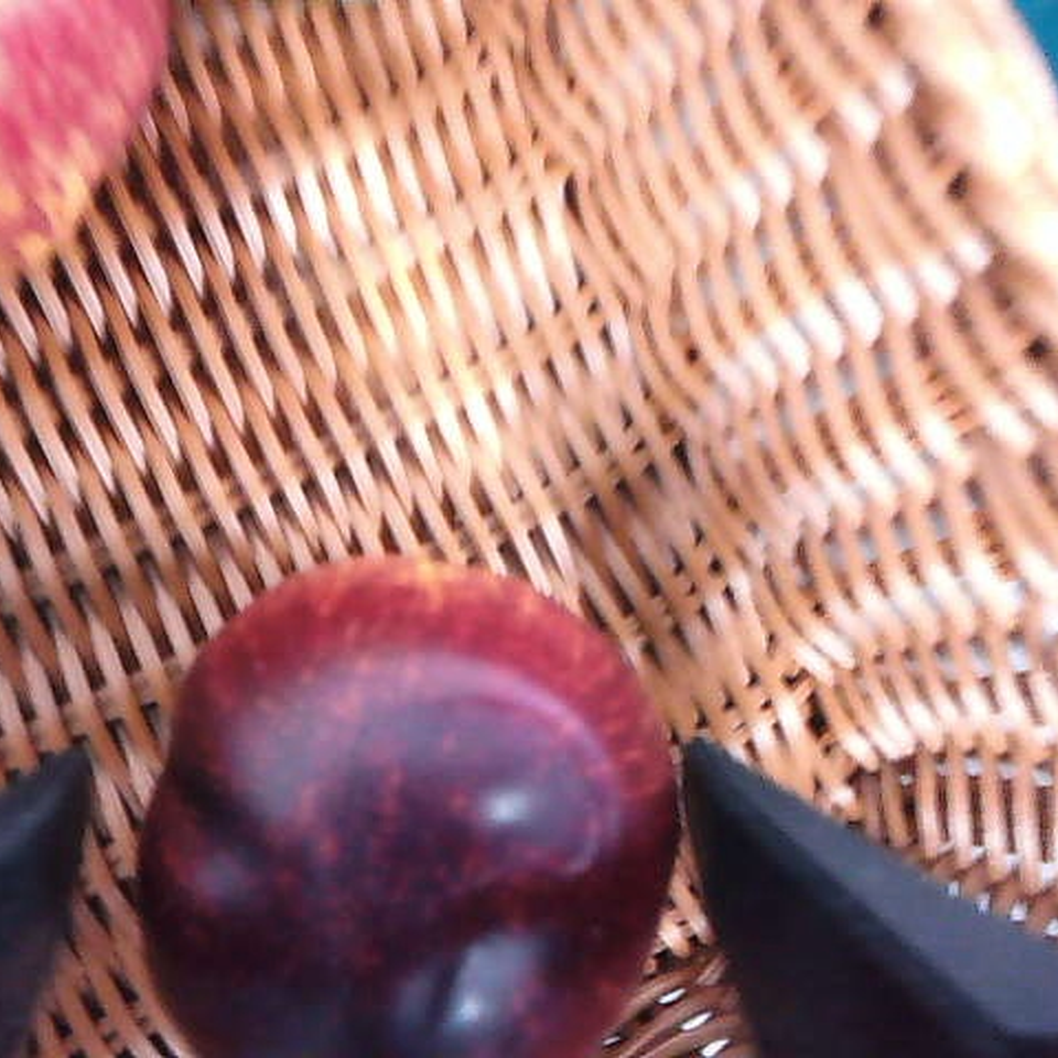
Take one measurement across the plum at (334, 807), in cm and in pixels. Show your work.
Actual size ≈ 5.4 cm
Edge pixels: (148, 807), (677, 807)
Size in the image = 677 - 148 = 529 px
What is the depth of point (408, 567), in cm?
10.7
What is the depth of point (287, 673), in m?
0.096
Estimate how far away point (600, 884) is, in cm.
9.4
